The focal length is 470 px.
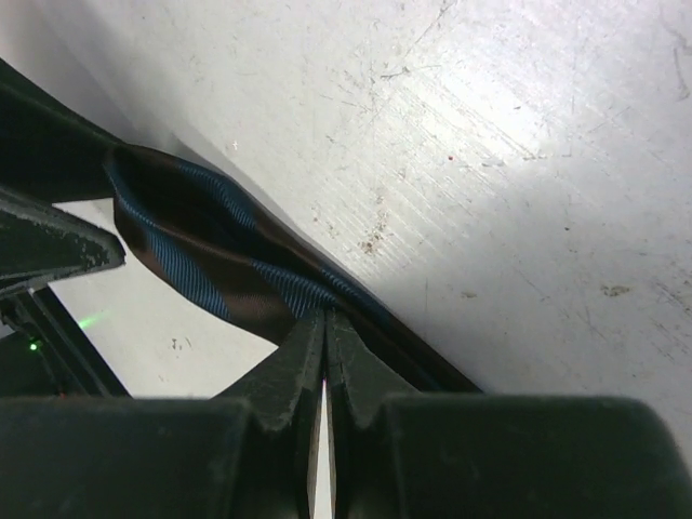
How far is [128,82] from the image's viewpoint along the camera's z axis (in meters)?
0.182

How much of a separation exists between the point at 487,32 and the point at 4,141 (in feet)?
0.585

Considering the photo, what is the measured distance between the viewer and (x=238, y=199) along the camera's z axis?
0.161 m

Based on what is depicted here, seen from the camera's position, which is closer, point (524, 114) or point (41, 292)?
point (524, 114)

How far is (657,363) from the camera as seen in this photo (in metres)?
0.099

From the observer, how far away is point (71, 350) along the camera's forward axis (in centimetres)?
36.7

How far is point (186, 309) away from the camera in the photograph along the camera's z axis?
224 mm

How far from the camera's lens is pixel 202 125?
16.3 cm

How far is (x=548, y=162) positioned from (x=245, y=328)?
0.112 meters

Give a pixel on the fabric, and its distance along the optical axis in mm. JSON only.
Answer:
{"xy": [203, 243], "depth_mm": 158}

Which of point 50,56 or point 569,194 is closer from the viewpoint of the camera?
point 569,194

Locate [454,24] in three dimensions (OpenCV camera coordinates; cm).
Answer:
(2.3, -5.0, 9.9)

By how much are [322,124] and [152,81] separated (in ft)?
0.273

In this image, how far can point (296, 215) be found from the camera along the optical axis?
151mm

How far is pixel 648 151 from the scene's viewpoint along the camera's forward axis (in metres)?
0.086

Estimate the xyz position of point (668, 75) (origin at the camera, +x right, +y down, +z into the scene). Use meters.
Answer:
(0.055, -0.031, 0.080)

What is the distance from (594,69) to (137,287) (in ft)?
0.762

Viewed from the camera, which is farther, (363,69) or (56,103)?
(56,103)
